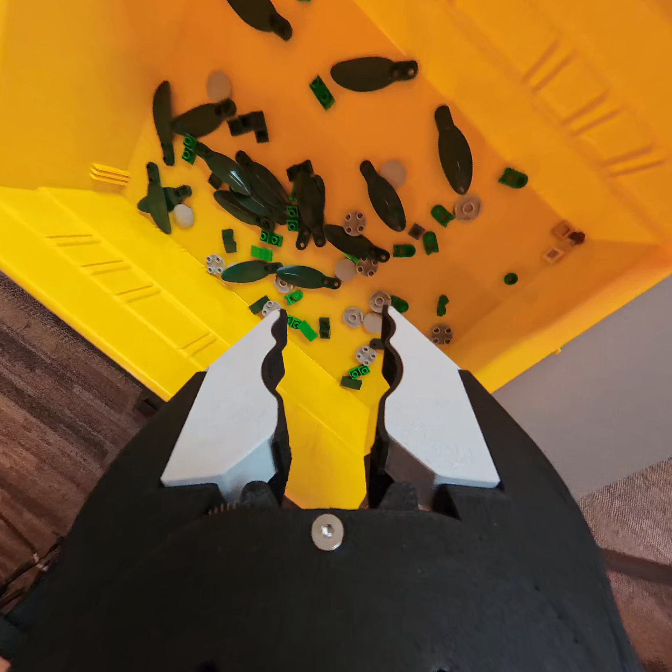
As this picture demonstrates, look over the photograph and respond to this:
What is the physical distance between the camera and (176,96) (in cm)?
18.2

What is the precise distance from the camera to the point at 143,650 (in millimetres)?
38

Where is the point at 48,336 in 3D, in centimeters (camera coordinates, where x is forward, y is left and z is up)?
(130.3, 133.0, -0.2)

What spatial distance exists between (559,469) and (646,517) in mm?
1358

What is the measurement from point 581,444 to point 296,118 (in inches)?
11.99

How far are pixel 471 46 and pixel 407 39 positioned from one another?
44 millimetres

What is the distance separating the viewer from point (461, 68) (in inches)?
5.15

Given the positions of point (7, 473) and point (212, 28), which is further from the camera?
point (7, 473)

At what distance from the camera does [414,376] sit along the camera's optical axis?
0.09m

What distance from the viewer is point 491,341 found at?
170 millimetres

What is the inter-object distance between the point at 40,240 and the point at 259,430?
0.18 metres

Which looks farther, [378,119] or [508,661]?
[378,119]

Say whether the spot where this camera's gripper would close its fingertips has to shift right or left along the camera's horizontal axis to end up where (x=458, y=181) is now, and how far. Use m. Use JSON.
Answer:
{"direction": "right", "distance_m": 0.071}

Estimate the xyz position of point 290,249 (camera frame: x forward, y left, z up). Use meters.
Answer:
(0.204, 0.033, 0.063)

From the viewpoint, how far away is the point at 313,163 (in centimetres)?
18.1

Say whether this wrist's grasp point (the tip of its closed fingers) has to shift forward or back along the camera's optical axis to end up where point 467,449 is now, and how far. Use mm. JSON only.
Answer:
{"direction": "back", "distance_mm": 85}

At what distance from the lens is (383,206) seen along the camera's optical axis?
0.574 ft

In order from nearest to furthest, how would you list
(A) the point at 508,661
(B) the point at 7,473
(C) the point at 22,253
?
(A) the point at 508,661 < (C) the point at 22,253 < (B) the point at 7,473

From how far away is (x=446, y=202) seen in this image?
17.4cm

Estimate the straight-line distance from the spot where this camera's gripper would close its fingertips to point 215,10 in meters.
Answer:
0.19

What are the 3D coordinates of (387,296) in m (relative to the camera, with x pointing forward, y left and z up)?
(0.198, -0.036, 0.028)

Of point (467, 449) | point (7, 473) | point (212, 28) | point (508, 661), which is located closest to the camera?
point (508, 661)

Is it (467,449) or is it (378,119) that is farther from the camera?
(378,119)

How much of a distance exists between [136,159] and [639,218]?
29.6 cm

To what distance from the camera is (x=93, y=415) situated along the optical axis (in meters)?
1.44

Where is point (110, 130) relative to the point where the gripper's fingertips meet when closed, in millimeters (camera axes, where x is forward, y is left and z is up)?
(27, 143, 117)

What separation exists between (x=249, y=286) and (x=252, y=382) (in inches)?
5.86
